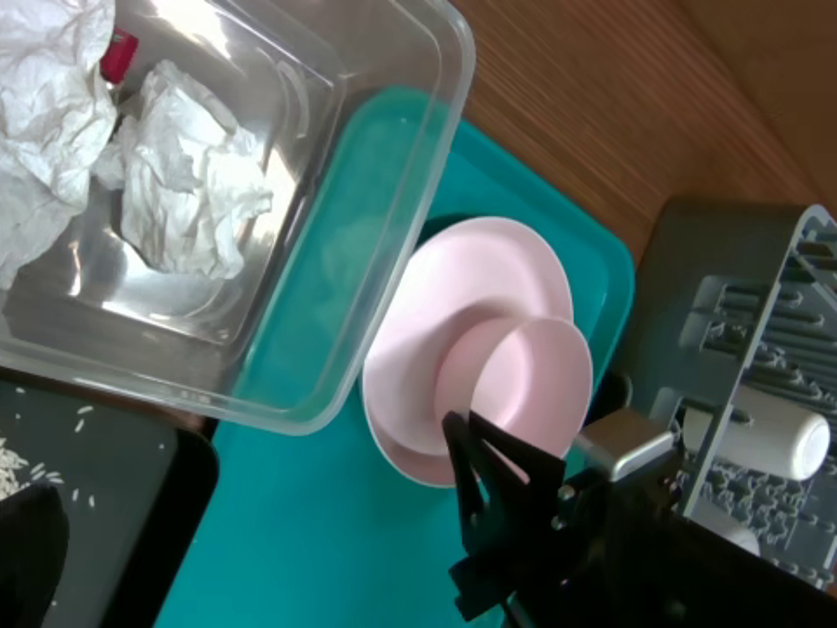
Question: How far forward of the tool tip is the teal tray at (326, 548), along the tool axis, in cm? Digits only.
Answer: 19.8

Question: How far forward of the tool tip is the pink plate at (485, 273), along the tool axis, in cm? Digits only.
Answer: 30.2

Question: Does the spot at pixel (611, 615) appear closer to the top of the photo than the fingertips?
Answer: no

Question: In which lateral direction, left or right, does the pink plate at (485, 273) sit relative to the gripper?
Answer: right

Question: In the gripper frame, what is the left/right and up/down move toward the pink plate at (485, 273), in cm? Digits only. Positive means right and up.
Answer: (10.5, -7.8)

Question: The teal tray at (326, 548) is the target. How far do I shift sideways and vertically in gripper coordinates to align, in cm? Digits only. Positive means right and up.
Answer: (-0.7, -23.3)

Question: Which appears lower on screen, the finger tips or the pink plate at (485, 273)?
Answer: the finger tips

